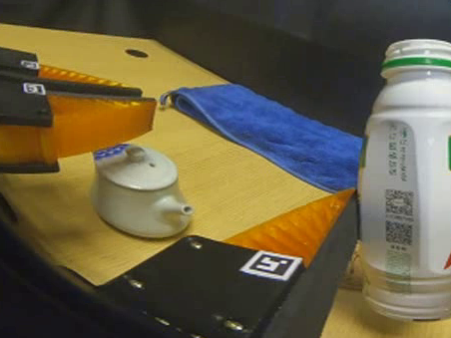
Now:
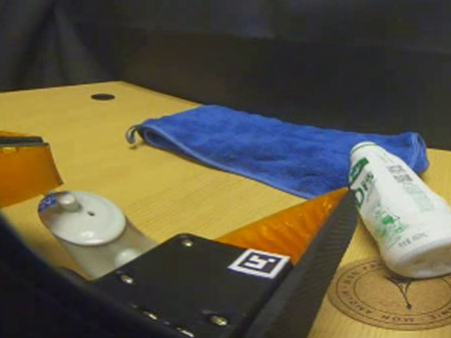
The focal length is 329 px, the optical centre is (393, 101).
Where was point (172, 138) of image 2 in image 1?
[201, 108]
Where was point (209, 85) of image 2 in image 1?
[242, 64]
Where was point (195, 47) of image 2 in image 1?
[238, 28]
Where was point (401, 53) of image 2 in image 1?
hidden
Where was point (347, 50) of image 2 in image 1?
[370, 64]
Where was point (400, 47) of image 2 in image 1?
hidden
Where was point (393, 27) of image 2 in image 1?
hidden
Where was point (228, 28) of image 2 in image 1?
[273, 19]
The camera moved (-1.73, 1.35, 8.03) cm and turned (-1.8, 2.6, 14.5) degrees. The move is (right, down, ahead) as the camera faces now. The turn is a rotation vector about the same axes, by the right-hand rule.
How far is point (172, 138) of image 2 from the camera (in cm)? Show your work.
Match in image 1: (201, 108)
Lens distortion: too large to triangulate
Depth by eye ≈ 30.8 cm
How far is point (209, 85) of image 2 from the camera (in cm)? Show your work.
Match in image 1: (242, 64)
Lens distortion: too large to triangulate
Depth by eye ≈ 58.9 cm
